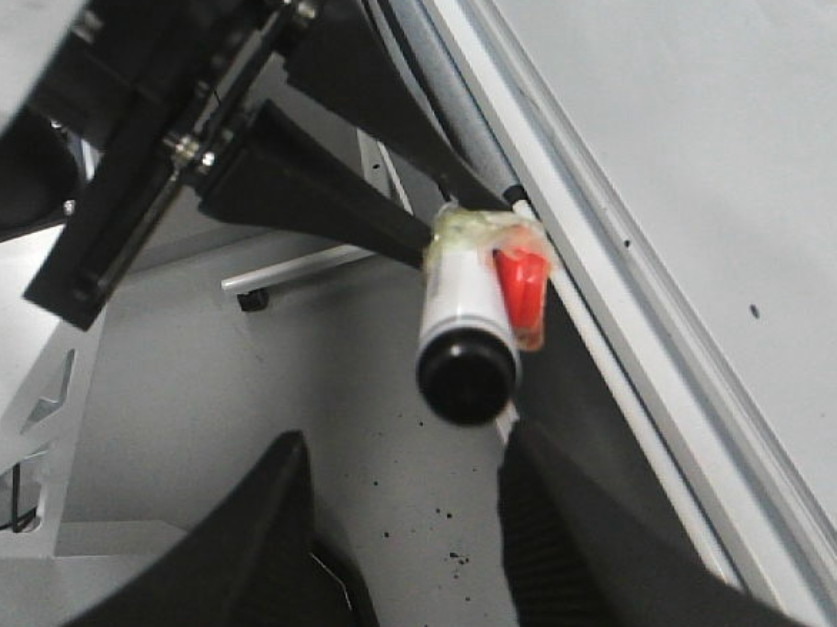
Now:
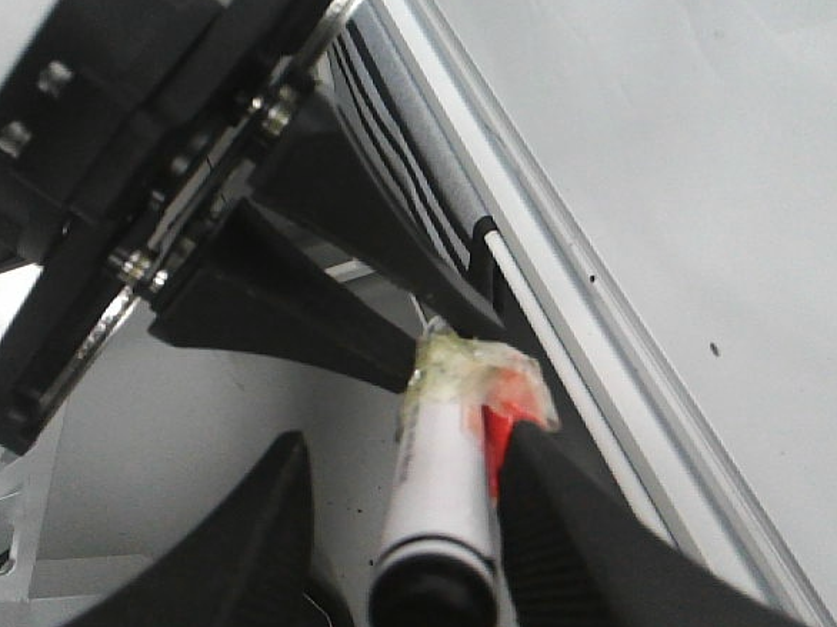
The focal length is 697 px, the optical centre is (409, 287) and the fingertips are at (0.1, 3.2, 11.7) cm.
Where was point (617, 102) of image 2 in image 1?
[662, 58]
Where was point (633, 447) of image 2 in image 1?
[661, 412]
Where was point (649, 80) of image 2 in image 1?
[696, 33]
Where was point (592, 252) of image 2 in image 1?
[628, 217]
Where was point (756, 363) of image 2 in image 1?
[799, 324]
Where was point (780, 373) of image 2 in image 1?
[825, 334]
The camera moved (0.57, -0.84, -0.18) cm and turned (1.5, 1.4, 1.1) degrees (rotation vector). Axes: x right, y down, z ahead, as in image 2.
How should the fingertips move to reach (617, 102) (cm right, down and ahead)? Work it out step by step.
Match in image 1: (662, 58)
Lens distortion: small, but the point shifts too little to triangulate reliably
Depth ≈ 24.3 cm
Right of the camera = (x - centre x) × depth / focal length = (617 - 409) × 24.3 / 697 = 7.3 cm
Down from the camera = (y - centre y) × depth / focal length = (102 - 287) × 24.3 / 697 = -6.4 cm
From the fingertips = (right, down, depth) - fingertips = (7.3, -6.4, 24.3) - (0.1, 3.2, 11.7) = (7.2, -9.6, 12.6) cm
Is that point where the fingertips would close? no
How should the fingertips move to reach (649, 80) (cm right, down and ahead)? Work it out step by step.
Match in image 1: (696, 33)
Lens distortion: small
With the camera's turn undone = (696, 33) rotated by (-1.5, -1.4, -1.1) degrees = (669, 51)
Shift in y = 51 - 80 = -29 px
Pixels from centre = 51 - 287 = -236 px
Depth = (focal length × move down - pixels from centre × move ahead) / shift = (697 × (-0.84) - (-236) × (-0.18)) / (-29) = (-585.48 - 42.48) / (-29) = -627.96 / (-29) = 21.7 cm
Right of the camera = (x - centre x) × depth / focal length = (649 - 409) × 21.7 / 697 = 7.5 cm
Down from the camera = (y - centre y) × depth / focal length = (80 - 287) × 21.7 / 697 = -6.4 cm
From the fingertips = (right, down, depth) - fingertips = (7.5, -6.4, 21.7) - (0.1, 3.2, 11.7) = (7.4, -9.6, 10.0) cm
Is that point where the fingertips would close? no
